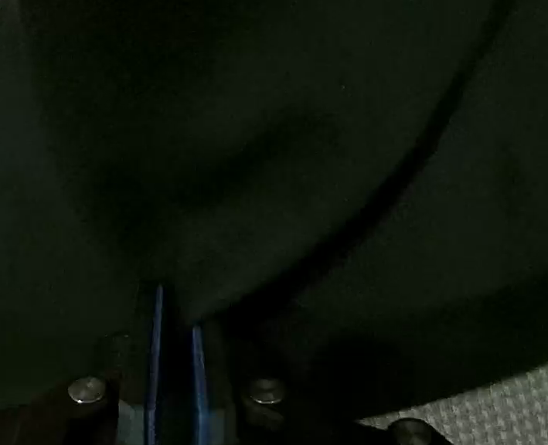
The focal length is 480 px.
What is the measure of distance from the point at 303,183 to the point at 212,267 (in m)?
0.032

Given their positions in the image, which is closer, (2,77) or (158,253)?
(158,253)

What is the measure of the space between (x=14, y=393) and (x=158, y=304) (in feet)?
0.270

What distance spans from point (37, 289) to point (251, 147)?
0.294 feet

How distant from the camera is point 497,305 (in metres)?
0.102

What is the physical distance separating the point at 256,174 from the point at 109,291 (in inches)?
2.25

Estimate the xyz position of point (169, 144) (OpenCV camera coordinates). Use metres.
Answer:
(-0.028, -0.021, 0.127)

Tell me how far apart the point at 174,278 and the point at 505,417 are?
92 mm

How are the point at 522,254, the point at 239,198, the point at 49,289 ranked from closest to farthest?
1. the point at 522,254
2. the point at 239,198
3. the point at 49,289

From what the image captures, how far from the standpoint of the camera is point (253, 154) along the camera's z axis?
12.2cm

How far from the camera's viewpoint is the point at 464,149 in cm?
11.0

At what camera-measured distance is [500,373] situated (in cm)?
9.8

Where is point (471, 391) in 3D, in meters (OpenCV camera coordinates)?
(0.047, 0.039, 0.100)

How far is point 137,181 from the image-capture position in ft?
0.428

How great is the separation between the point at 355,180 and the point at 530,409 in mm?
70

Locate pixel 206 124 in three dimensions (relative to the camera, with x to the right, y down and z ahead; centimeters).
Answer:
(-1.7, -2.6, 12.4)

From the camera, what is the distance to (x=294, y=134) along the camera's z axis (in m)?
0.119

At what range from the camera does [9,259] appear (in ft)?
0.511

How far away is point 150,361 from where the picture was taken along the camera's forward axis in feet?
0.299

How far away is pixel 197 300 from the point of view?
0.120m

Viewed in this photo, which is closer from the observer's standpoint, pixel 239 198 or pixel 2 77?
pixel 239 198

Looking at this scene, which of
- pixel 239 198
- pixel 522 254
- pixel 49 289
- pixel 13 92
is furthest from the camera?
pixel 13 92
